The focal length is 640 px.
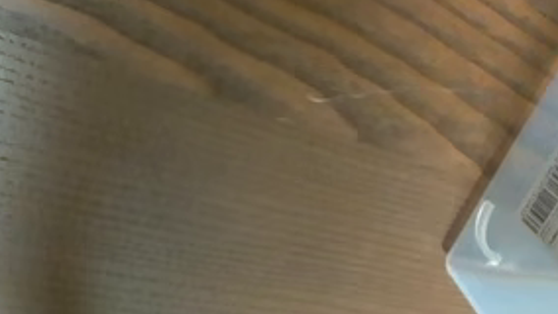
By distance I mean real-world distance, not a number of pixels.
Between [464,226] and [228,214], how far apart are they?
114 mm

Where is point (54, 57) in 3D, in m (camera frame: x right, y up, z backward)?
(-0.061, 0.027, -0.173)

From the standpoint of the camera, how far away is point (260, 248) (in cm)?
24.1

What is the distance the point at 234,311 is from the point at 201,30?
117mm

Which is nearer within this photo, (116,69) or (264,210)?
(116,69)

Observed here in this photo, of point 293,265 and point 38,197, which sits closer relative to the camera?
point 38,197

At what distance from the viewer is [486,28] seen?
0.23 metres

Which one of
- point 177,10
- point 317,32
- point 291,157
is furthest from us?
point 291,157

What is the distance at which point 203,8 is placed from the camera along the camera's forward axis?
182mm

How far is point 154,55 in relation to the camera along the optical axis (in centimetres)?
18.4

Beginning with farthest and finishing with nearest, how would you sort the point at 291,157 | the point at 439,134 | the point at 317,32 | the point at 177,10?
the point at 439,134
the point at 291,157
the point at 317,32
the point at 177,10

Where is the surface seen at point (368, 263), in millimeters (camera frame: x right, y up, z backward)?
(37, -44, -269)

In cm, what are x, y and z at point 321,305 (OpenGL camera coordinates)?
(1.8, -6.1, -27.1)

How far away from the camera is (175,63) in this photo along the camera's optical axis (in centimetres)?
18.8

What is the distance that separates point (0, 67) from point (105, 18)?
0.03 meters

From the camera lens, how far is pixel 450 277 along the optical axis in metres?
0.30

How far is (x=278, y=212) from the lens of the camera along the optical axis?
0.770ft

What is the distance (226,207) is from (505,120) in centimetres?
12.0

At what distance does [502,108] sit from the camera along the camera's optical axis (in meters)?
0.25

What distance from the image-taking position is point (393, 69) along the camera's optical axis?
0.22 meters

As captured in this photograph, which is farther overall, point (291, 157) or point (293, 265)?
point (293, 265)

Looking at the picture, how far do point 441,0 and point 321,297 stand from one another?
5.09 inches

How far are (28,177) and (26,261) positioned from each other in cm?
3.1
